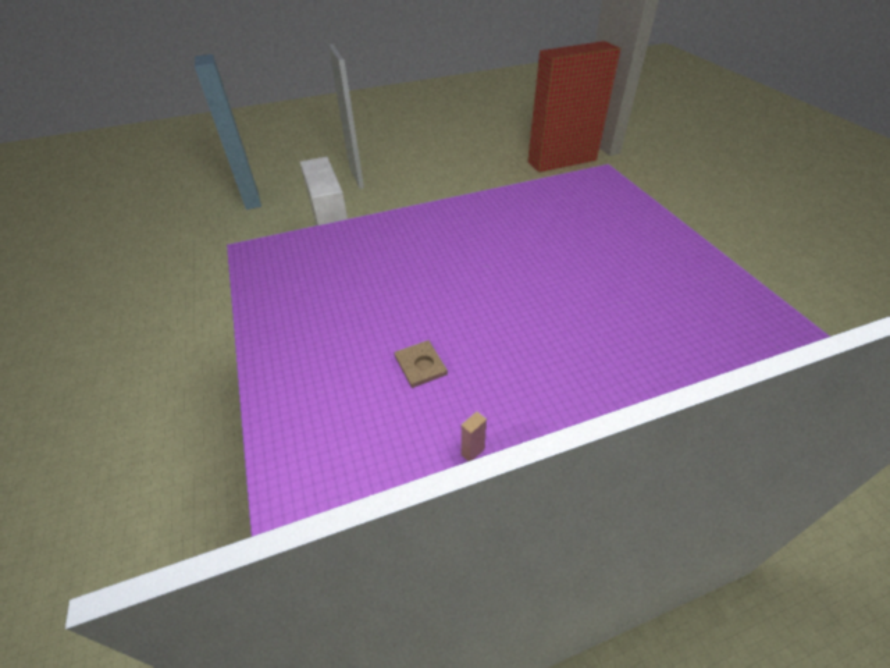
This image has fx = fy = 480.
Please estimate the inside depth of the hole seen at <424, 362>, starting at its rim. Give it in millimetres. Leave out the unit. 16
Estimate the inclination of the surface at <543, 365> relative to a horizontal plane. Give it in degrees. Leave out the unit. 0
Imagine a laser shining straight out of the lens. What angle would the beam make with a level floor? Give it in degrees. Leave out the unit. 46
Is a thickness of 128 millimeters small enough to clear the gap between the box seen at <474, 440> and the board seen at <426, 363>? Yes
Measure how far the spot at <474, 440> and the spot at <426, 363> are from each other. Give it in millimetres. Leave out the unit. 278
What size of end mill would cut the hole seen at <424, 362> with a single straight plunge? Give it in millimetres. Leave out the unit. 45
